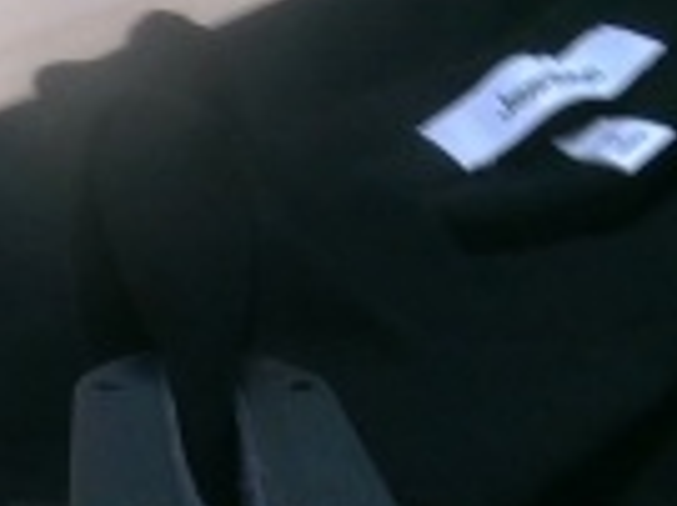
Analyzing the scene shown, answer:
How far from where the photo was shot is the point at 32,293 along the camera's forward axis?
0.656ft

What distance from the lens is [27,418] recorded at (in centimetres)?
18.1

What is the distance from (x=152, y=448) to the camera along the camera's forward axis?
87 mm

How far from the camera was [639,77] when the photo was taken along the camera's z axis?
0.241m

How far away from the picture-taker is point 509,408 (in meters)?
0.192

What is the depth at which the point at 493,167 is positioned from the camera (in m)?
0.226

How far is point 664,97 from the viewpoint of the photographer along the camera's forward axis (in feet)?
0.781

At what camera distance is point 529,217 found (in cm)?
21.6

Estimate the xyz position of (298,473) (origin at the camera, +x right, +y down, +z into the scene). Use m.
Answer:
(-0.003, 0.017, 0.084)

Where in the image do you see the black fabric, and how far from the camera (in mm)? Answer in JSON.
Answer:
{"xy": [178, 237], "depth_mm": 115}

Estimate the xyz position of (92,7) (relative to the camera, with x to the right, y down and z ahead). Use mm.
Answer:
(-68, -67, 300)

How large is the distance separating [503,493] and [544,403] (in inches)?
0.78

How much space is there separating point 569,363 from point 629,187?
40 mm
